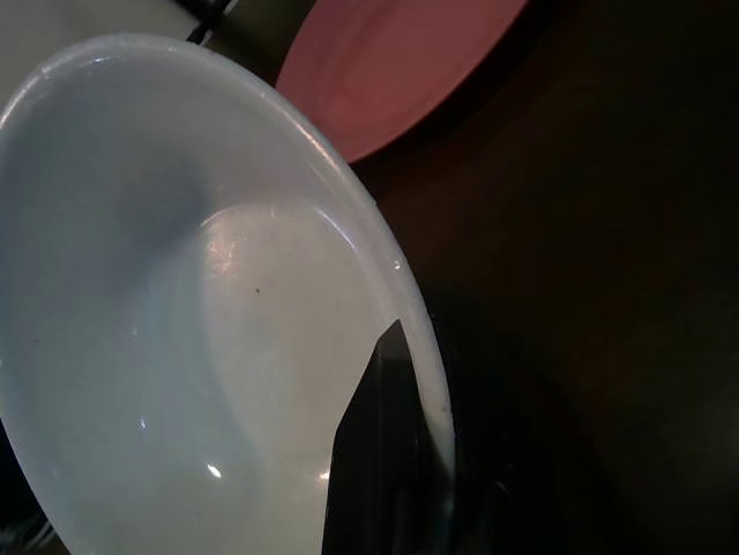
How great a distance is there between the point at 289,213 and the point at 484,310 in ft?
0.26

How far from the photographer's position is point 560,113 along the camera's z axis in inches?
6.78

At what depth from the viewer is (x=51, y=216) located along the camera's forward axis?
0.14 meters

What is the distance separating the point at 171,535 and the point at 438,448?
119 mm

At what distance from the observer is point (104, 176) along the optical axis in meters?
0.13

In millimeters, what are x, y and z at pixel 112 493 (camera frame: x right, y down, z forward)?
(-83, 72, 151)

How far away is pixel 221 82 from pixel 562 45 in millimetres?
153

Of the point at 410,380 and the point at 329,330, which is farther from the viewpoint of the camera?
the point at 329,330

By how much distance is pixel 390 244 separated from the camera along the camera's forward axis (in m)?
0.07

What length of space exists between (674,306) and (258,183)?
0.11m

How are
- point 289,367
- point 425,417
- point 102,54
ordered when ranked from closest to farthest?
point 425,417 → point 102,54 → point 289,367

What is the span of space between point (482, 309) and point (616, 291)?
45 millimetres

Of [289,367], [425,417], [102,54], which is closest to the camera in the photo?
[425,417]

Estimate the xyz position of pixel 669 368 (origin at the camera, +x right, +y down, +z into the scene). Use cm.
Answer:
(7.6, 2.5, 11.9)

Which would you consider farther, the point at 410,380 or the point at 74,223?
the point at 74,223

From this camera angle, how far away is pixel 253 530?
139 mm

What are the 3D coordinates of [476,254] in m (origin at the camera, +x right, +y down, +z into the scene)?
(0.040, -0.006, 0.176)

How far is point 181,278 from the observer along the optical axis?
0.497ft

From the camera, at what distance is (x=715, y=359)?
0.11 m

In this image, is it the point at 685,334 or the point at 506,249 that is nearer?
the point at 685,334

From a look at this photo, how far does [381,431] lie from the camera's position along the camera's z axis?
0.07 m

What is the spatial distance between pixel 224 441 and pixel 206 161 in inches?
3.50

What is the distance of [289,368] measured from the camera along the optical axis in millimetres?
136
